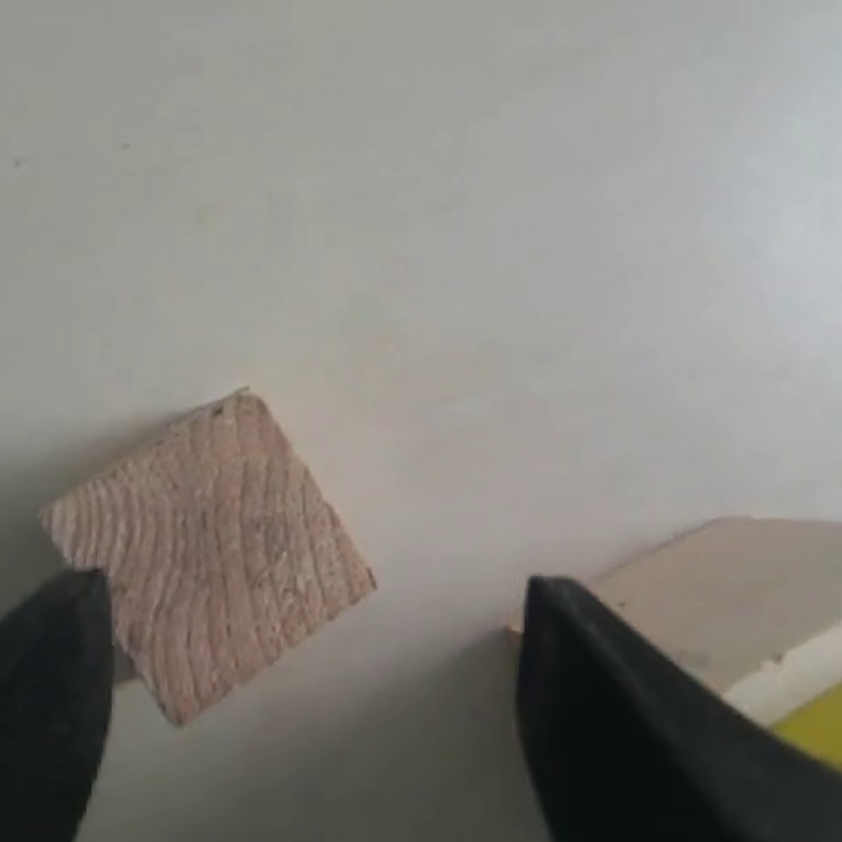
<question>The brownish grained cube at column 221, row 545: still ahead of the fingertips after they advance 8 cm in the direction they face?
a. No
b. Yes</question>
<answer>a</answer>
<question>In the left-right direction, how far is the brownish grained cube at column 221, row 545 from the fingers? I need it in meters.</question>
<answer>left by 0.020 m</answer>
